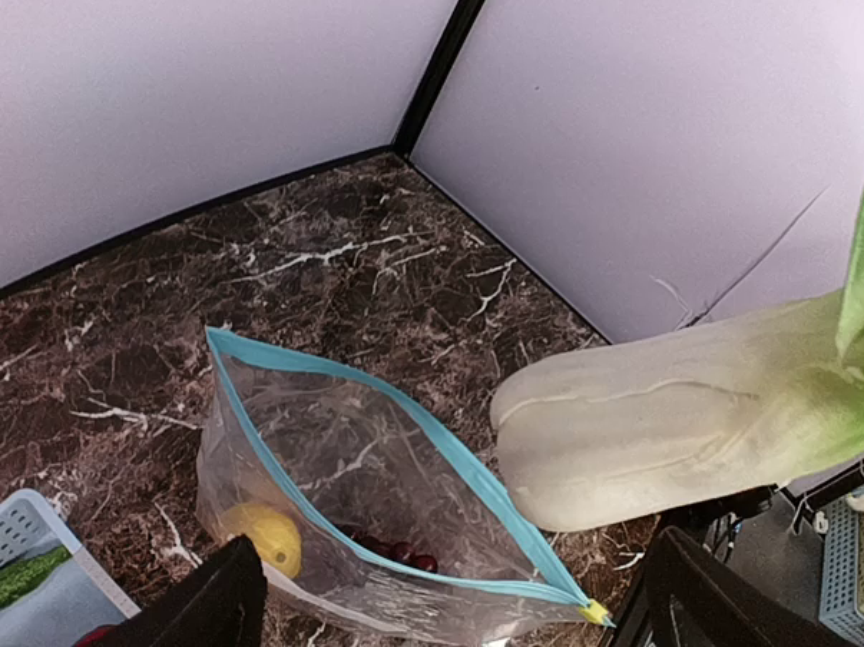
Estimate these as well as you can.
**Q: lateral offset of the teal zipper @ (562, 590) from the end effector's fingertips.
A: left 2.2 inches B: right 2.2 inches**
B

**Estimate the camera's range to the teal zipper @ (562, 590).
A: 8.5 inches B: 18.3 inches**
A

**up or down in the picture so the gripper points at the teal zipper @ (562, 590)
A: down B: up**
A

